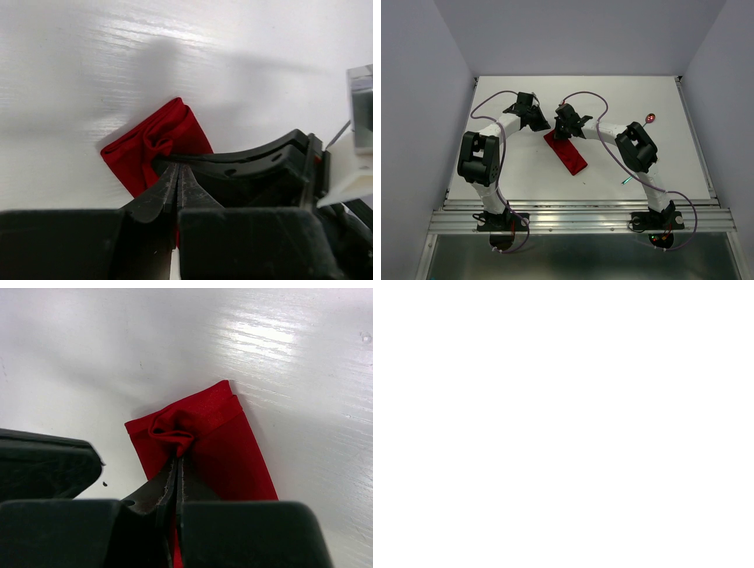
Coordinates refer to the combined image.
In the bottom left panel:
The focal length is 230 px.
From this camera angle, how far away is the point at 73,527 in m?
0.03

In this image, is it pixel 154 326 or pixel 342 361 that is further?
pixel 154 326

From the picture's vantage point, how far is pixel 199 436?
0.13m

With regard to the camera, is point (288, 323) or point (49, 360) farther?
point (49, 360)

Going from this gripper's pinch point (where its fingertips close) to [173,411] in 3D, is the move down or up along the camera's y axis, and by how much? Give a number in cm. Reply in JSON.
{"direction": "up", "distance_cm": 3.0}

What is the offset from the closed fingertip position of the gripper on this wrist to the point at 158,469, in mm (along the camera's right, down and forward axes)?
(-14, 7, 2)

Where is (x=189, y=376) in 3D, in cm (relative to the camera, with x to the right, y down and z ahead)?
(0.1, -3.2, 14.1)

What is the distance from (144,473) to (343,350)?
5.94 inches

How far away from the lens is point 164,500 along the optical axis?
7.7cm

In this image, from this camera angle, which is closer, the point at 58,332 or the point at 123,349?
the point at 123,349

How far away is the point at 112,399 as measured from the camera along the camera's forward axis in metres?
0.18

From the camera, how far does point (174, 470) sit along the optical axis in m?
0.11

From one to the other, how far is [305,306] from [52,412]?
224mm

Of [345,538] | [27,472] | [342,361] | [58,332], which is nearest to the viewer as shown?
[27,472]

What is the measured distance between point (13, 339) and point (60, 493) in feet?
0.70

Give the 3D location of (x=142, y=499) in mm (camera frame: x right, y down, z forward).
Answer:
(-15, 23, 77)

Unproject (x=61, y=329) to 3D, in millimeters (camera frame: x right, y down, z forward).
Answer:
(-102, -81, 184)

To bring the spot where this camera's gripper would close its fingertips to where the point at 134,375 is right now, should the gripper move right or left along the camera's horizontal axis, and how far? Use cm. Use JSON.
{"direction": "left", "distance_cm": 3.2}

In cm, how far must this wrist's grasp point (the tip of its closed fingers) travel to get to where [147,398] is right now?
4.9

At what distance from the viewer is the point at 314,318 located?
0.10m

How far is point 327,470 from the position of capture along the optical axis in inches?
4.64

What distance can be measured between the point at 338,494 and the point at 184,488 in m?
0.09

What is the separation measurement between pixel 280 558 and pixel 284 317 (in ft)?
0.36

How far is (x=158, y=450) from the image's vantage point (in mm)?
148

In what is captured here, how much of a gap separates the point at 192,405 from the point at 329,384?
6.8cm

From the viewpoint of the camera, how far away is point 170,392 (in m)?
0.15

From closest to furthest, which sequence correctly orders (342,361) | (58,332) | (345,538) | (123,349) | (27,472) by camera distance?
(27,472) → (342,361) → (345,538) → (123,349) → (58,332)
